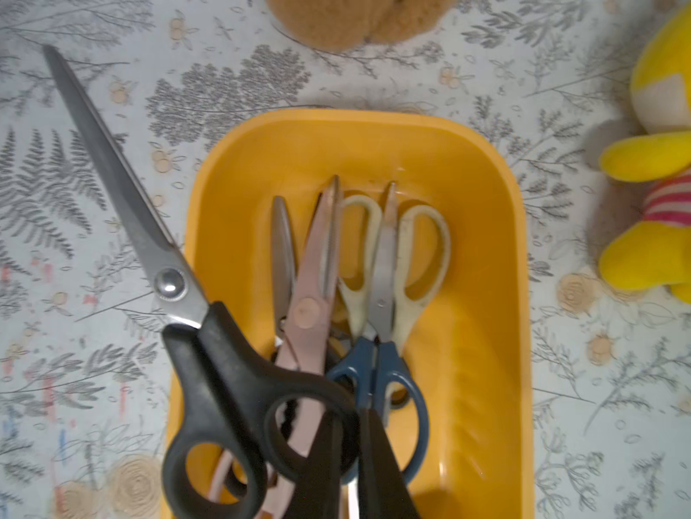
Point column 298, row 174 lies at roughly 190 millimeters from the camera.
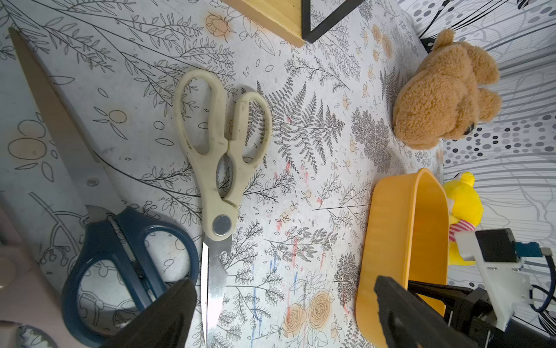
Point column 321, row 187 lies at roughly 239 millimeters from the camera.
